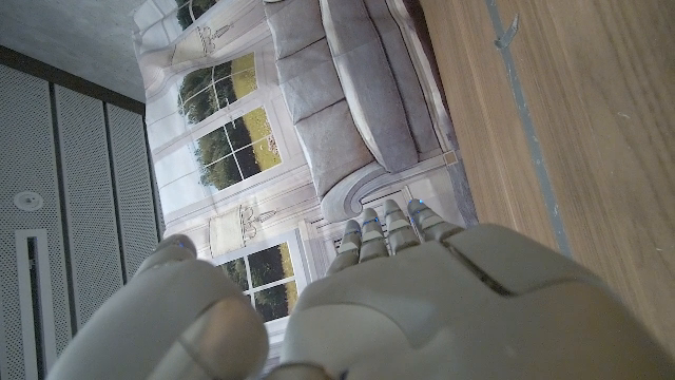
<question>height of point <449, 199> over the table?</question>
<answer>approx. 1.9 inches</answer>
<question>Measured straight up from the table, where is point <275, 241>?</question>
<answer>approx. 18.6 inches</answer>
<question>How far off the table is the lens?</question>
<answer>approx. 5.9 inches</answer>
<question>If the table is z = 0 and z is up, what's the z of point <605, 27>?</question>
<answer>approx. 0.0 inches</answer>
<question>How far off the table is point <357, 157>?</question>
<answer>approx. 8.7 inches</answer>
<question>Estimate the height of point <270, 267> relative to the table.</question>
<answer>approx. 19.5 inches</answer>
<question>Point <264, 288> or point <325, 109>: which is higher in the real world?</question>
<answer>point <264, 288></answer>
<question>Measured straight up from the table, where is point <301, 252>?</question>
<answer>approx. 15.9 inches</answer>
